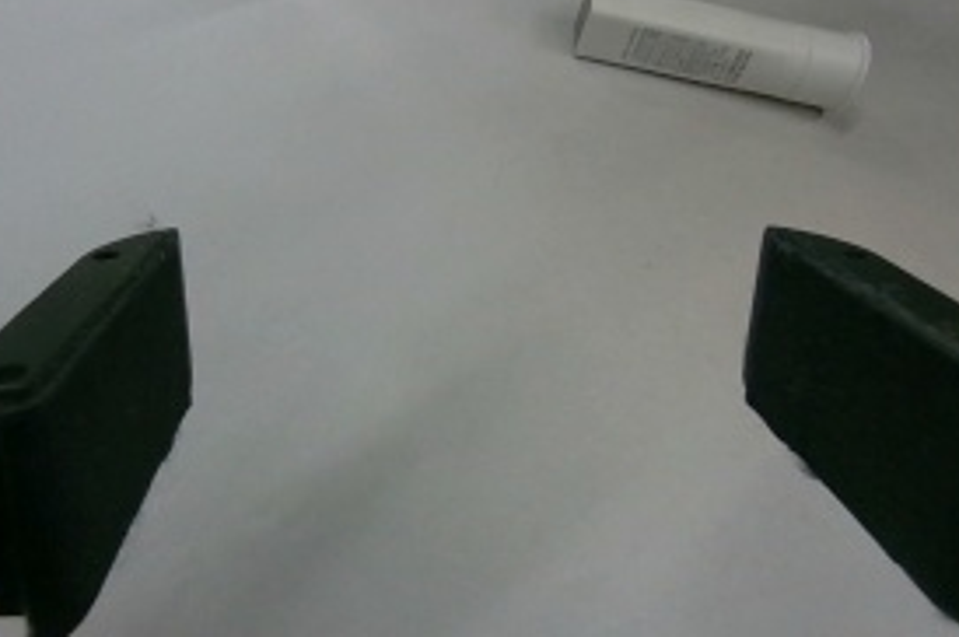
What is the longest dimension of the white tube? In millimeters, please.
Approximately 92 millimeters.
What gripper opening do I need for the white tube? In millimeters, please.
Approximately 25 millimeters.
Tell me how far into the scene the white tube sits, measured from the camera. In millimeters, please.
Approximately 237 millimeters.
